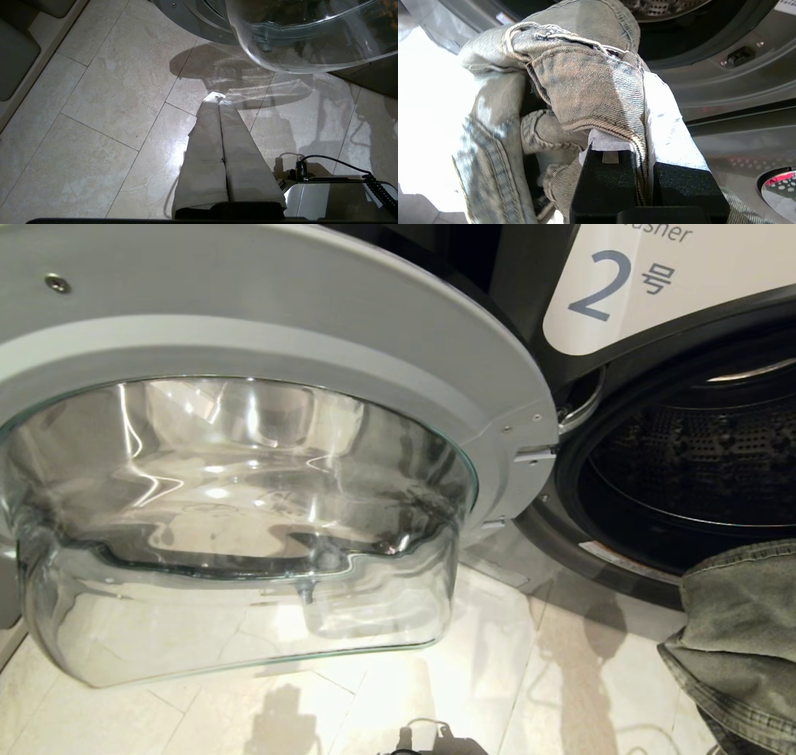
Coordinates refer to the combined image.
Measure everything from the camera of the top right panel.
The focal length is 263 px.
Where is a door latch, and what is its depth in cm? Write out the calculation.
Position in the image: (739, 56)
Endpoints: (728, 62), (753, 49)
Size in pixels = sqrt((753 - 728)^2 + (62 - 49)^2) = 28 px
True size: about 3.7 cm
Distance from the camera = focal length * true size / size in pixels = 263 * 3.7 / 28 = 34.8 cm
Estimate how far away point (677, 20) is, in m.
0.445
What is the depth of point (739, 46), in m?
0.349
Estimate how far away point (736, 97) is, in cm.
41.0
